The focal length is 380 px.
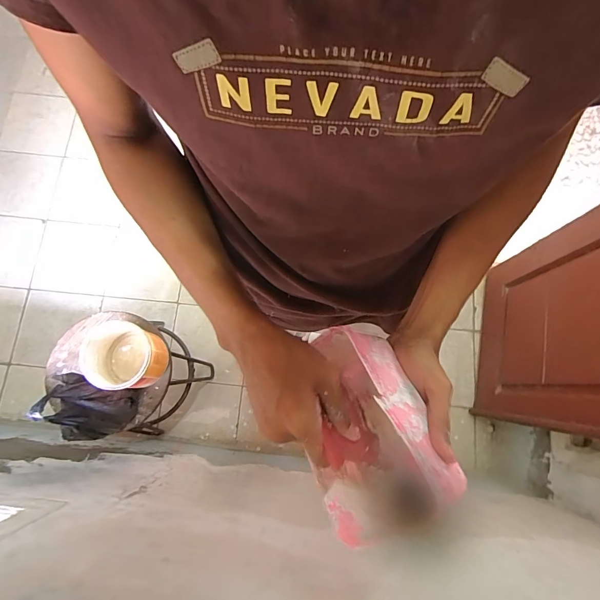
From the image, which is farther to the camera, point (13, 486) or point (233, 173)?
point (13, 486)

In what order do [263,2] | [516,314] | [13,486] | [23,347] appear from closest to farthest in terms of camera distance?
[263,2] → [13,486] → [516,314] → [23,347]

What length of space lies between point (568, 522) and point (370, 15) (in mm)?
1150

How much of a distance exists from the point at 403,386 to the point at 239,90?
28.5 cm

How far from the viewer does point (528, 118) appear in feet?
0.729

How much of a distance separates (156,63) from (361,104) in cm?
11.4

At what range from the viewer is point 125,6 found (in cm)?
18.0

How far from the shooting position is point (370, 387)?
42.3 centimetres

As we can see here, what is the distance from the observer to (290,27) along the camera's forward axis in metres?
0.175

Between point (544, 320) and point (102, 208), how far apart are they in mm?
1795

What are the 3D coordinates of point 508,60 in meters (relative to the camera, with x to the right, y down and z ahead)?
(0.104, -0.119, 0.186)

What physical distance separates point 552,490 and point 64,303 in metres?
1.807

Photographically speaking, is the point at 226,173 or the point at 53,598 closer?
the point at 226,173

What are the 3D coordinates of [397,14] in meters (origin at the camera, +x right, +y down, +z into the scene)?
(0.044, -0.129, 0.169)

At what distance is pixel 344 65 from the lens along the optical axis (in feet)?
0.632

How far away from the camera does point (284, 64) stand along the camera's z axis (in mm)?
194

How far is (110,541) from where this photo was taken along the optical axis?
578 millimetres

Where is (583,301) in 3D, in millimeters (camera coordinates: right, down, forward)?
(733, 3, 972)

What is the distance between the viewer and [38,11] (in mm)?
219

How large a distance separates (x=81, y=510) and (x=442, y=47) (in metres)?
0.849

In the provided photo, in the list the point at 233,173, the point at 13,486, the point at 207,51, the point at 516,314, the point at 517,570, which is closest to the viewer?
the point at 207,51

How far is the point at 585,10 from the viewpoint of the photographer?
16.9 centimetres

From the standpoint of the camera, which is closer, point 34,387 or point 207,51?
point 207,51
